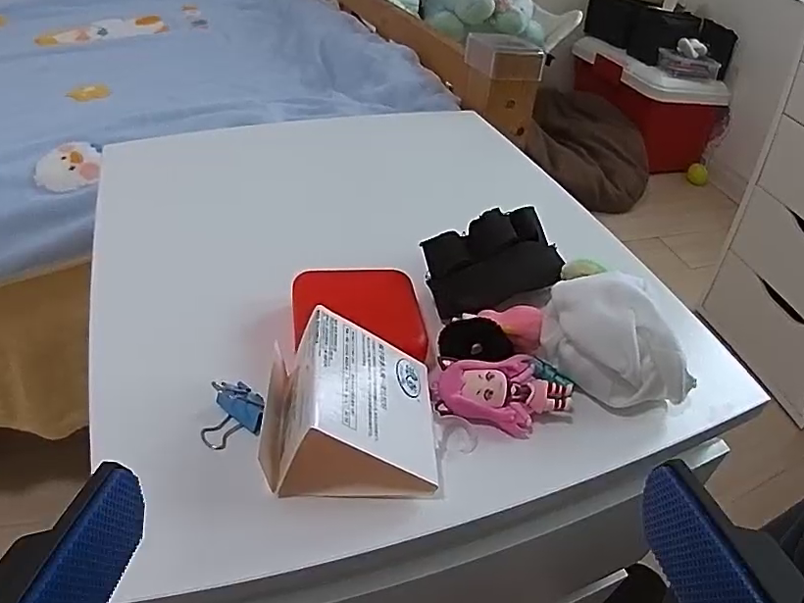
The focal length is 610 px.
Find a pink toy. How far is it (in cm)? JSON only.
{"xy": [497, 393], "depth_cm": 26.4}
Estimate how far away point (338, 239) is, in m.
0.37
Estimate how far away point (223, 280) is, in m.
0.33
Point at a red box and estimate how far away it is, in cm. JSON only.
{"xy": [377, 300], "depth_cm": 30.1}
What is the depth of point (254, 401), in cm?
26.2
